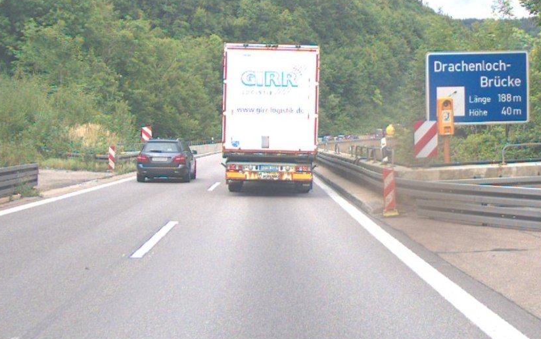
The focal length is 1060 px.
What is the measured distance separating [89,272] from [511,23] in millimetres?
31565

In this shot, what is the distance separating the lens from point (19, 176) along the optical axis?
27780 millimetres

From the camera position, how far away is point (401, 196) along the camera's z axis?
915 inches

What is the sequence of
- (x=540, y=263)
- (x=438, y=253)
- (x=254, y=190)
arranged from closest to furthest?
(x=540, y=263) < (x=438, y=253) < (x=254, y=190)

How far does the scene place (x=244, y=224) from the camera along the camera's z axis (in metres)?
19.0

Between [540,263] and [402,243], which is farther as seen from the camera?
[402,243]

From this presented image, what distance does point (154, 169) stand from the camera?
35.4 meters

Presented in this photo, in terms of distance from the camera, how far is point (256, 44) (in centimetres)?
2745

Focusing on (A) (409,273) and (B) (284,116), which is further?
(B) (284,116)

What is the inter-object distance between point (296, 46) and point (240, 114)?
2.24 meters

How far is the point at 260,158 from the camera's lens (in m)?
31.2

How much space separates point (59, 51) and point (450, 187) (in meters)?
59.1

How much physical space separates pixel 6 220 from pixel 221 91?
31.1ft

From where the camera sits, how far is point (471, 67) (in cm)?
3052

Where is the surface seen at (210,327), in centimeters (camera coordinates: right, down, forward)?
(-49, 122, 866)

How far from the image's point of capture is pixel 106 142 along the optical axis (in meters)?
50.6

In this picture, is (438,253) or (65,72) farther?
(65,72)

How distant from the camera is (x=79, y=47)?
76.2 m

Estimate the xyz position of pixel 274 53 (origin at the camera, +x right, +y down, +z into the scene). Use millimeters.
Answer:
(109, -2873, 27522)

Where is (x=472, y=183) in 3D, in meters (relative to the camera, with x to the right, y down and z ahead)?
(3.69, 0.25, 19.37)

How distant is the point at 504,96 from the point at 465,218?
11.5 meters

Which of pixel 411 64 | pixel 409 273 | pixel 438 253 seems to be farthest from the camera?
pixel 411 64

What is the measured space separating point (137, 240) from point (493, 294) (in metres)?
6.84
